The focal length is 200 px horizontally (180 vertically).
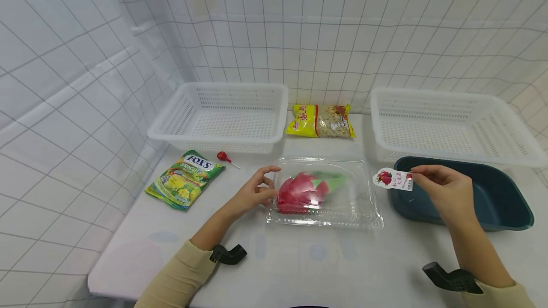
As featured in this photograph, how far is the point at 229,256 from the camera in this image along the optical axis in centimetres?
37.7

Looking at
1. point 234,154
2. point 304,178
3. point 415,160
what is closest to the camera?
point 304,178

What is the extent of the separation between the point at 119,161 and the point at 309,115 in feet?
1.583

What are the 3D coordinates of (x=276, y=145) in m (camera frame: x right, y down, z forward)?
(-0.019, -0.028, 0.597)

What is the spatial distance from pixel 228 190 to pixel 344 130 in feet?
1.227

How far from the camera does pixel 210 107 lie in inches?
27.65

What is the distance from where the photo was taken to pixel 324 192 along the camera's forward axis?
1.433 ft

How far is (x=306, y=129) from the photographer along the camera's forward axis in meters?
0.605

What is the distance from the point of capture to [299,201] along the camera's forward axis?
16.31 inches

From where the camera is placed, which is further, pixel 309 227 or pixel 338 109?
pixel 338 109

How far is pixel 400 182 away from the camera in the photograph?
39.8 centimetres

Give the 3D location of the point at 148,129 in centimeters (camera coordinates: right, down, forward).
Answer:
(-33.9, -7.0, 51.7)

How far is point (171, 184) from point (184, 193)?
46 mm

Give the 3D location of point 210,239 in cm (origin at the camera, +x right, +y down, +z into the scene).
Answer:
(-13.3, 17.1, 37.4)

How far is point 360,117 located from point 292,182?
39.1 cm

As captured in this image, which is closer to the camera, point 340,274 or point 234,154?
point 340,274

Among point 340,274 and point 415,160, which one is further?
point 415,160

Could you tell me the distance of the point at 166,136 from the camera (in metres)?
0.568

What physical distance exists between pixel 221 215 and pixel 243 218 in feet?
0.329

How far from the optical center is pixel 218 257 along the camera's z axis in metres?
0.377

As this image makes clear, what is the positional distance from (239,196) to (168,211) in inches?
8.12

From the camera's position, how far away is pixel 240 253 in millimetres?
387

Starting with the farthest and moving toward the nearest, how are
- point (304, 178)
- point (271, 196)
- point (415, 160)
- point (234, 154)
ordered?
point (234, 154) → point (415, 160) → point (304, 178) → point (271, 196)
